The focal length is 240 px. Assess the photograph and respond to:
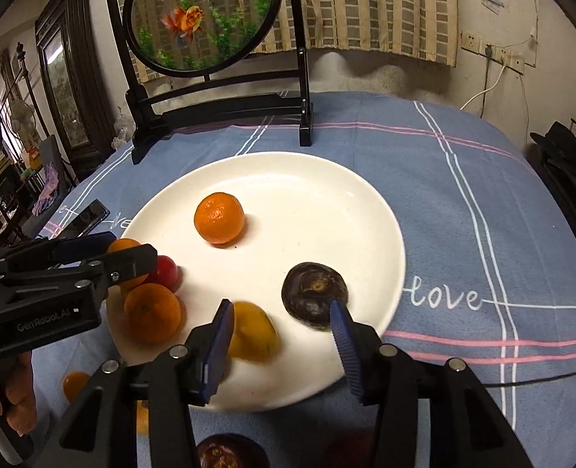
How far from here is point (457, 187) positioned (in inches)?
9.15

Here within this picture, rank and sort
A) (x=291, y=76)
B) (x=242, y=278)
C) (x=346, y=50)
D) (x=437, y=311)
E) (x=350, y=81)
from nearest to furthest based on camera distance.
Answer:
(x=437, y=311) < (x=242, y=278) < (x=291, y=76) < (x=346, y=50) < (x=350, y=81)

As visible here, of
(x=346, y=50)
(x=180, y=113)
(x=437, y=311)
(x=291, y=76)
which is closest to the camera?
(x=437, y=311)

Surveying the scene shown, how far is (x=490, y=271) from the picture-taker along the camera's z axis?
6.25 inches

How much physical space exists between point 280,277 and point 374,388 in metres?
0.131

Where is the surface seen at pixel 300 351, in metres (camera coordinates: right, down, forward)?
(0.009, 0.076, 0.145)

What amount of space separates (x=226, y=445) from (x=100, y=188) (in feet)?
1.466

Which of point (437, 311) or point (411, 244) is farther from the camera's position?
point (411, 244)

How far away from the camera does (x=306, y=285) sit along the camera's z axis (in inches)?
6.06

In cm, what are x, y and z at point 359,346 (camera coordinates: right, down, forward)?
(2.7, 4.2, 8.1)

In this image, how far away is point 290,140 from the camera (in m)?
0.364

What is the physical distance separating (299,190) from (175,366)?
8.13 inches

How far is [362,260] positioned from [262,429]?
143 mm

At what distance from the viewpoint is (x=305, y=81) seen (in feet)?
1.075

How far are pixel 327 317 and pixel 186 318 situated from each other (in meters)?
0.109

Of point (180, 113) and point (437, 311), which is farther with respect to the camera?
point (180, 113)

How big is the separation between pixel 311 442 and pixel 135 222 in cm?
24.9

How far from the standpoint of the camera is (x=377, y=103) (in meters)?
0.419

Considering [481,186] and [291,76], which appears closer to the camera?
[481,186]

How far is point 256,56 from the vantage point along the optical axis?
0.760 meters

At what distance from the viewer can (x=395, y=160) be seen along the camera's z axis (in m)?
0.280

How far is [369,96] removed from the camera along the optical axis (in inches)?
17.60

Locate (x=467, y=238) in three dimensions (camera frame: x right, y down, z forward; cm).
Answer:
(17.2, 0.3, 18.6)
